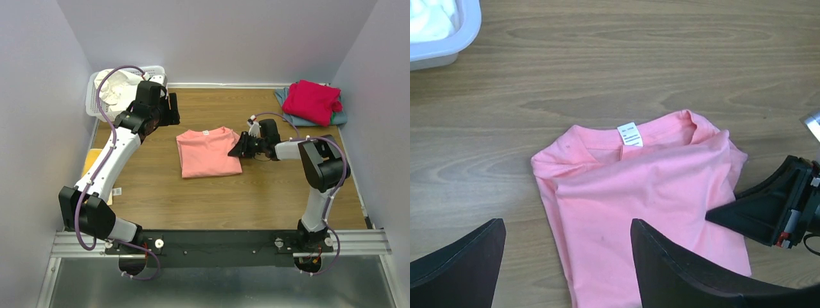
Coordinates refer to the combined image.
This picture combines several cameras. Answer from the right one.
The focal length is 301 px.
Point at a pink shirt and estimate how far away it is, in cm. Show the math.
Pixel: (639, 207)
Edge pixels: (552, 232), (737, 178)
Size in pixels = √((737 - 552)² + (232 - 178)²) = 193 px
Physical size ≈ 25.4 cm
Depth = focal length × physical size / size in pixels = 301 × 25.4 / 193 = 39.6 cm
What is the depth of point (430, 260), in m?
0.092
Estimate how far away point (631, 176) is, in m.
0.352
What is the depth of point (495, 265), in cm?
13.4
